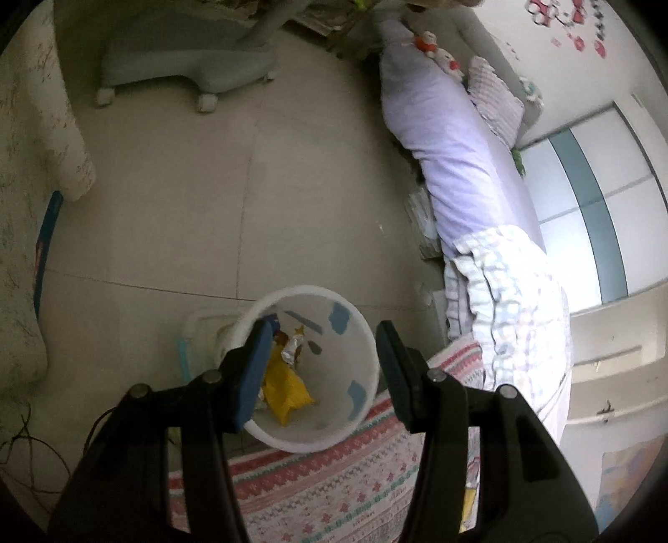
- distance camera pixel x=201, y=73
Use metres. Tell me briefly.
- 0.502 m.
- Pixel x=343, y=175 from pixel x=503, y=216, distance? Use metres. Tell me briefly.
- Estimated: 0.515 m.
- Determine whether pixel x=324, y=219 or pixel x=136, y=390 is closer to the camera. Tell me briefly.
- Pixel x=136, y=390, it seems.
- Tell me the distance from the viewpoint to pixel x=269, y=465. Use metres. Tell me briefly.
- Around 0.205 m.
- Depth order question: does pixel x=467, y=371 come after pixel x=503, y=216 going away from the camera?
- nope
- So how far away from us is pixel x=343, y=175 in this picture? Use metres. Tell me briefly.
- About 0.819 m.
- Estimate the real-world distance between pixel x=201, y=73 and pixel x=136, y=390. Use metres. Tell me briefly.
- My estimate is 0.765 m.
